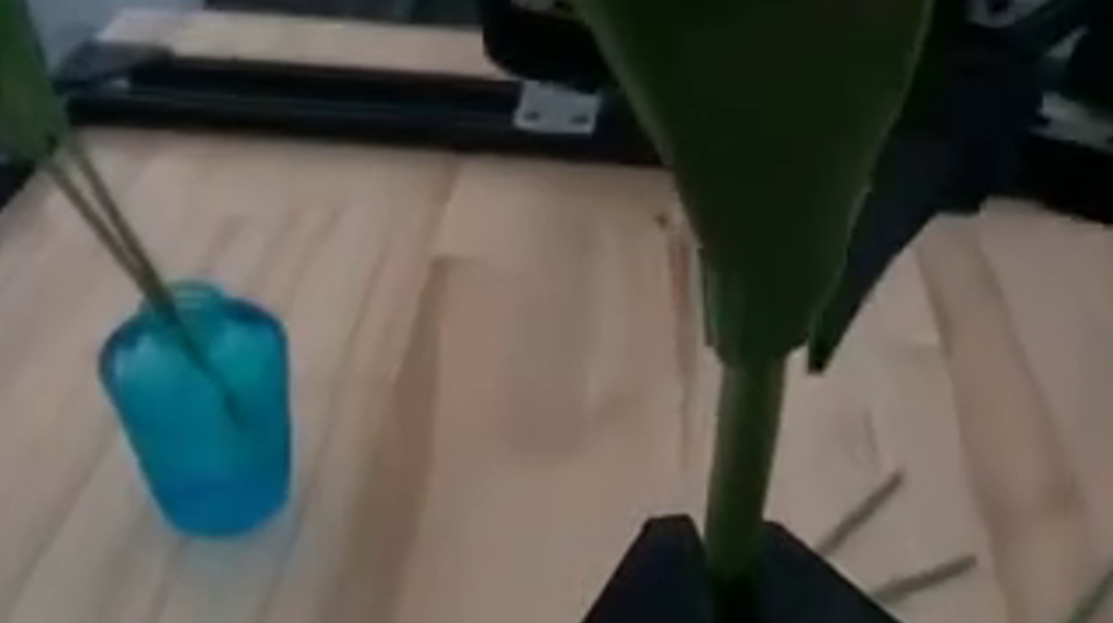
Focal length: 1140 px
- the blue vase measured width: 6.4 centimetres.
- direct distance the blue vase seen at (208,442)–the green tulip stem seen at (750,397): 39.3 centimetres.
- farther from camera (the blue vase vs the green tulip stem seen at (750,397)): The blue vase.
